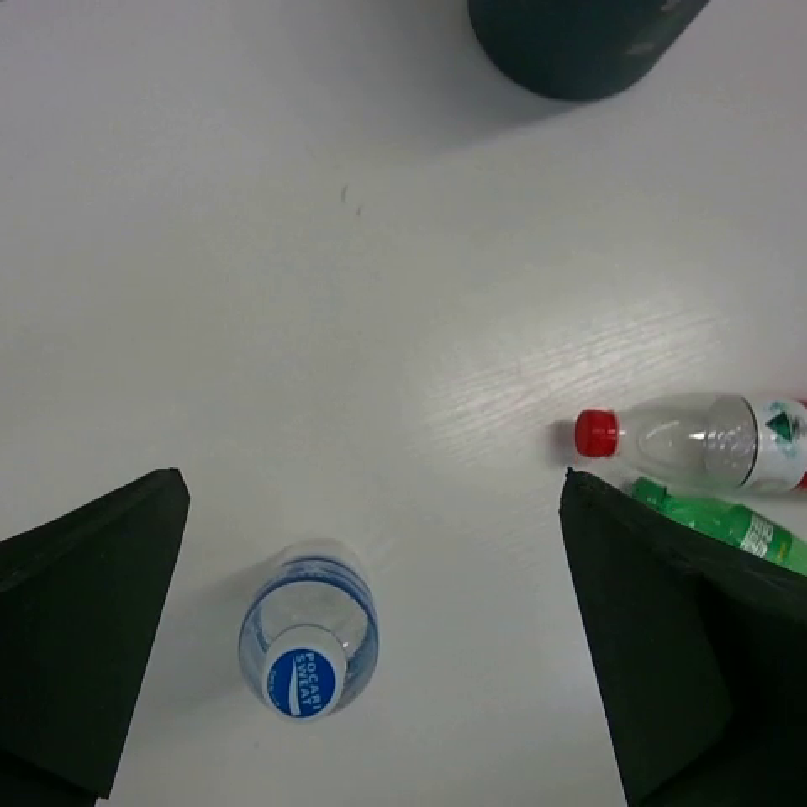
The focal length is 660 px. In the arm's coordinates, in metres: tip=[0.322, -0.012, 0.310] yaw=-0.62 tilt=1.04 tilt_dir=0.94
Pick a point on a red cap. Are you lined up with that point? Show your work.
Red cap: pixel (597, 424)
Going straight down, the gripper lands at: (374, 506)
Offset right in the image: about 0.143 m
Offset up in the image: about 0.049 m
Image right, in the arm's axes = (cos(yaw), sin(yaw)) = (cos(-0.62), sin(-0.62)) = (0.814, -0.581)
Image up, in the arm's axes = (-sin(yaw), cos(yaw)) = (0.581, 0.814)
Move = offset right * image right + offset up * image up = 0.143 * (0.814, -0.581) + 0.049 * (0.581, 0.814) = (0.145, -0.043) m
Target = tip + move = (0.322, -0.012) + (0.145, -0.043) = (0.467, -0.055) m
Distance to move = sqrt(0.145^2 + (-0.043)^2) = 0.151 m
Lined up (within 0.02 m)? 0.151 >= 0.02, so no
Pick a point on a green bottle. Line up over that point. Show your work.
Green bottle: pixel (728, 522)
Going straight down, the gripper lands at: (374, 506)
Offset right in the image: about 0.225 m
Offset up in the image: about -0.012 m
Image right, in the arm's axes = (cos(yaw), sin(yaw)) = (cos(-0.62), sin(-0.62)) = (0.814, -0.581)
Image up, in the arm's axes = (-sin(yaw), cos(yaw)) = (0.581, 0.814)
Move = offset right * image right + offset up * image up = 0.225 * (0.814, -0.581) + (-0.012) * (0.581, 0.814) = (0.176, -0.140) m
Target = tip + move = (0.322, -0.012) + (0.176, -0.140) = (0.498, -0.152) m
Distance to move = sqrt(0.176^2 + (-0.140)^2) = 0.225 m
Lined up before the move (within 0.02 m)? 0.225 >= 0.02, so no
